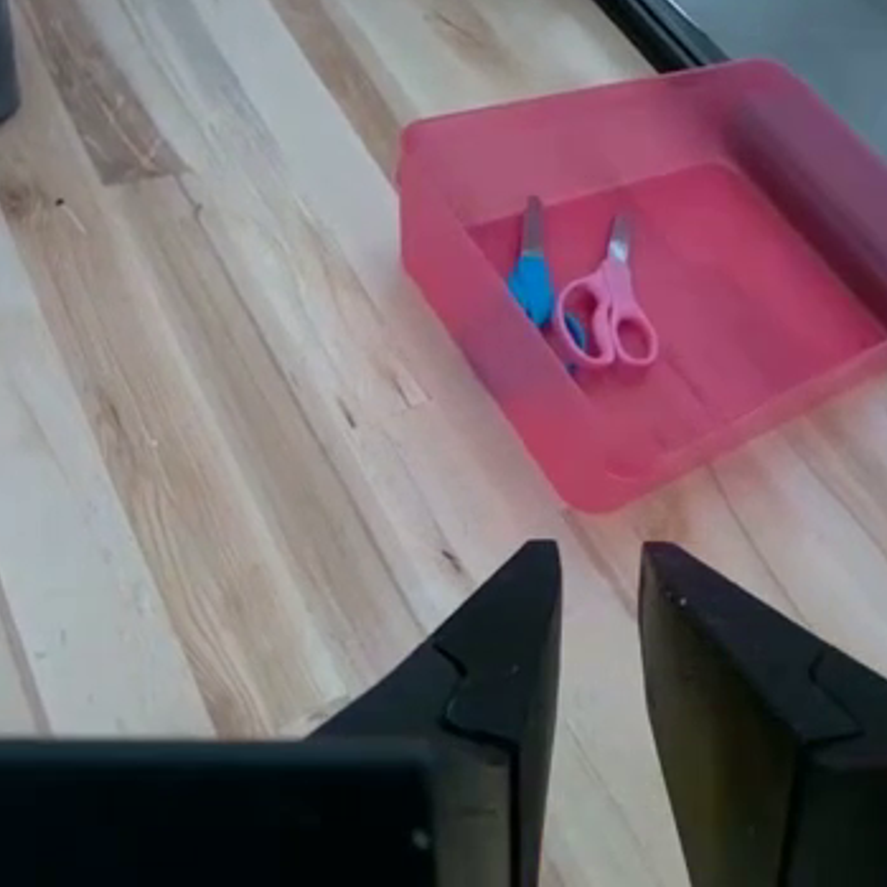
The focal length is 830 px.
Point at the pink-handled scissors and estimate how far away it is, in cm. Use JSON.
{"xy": [621, 339], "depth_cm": 41.2}
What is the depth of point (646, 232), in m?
0.466
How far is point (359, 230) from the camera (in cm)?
41.3
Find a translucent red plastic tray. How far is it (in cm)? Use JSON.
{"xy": [804, 268], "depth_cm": 48.4}
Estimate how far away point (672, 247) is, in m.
0.465
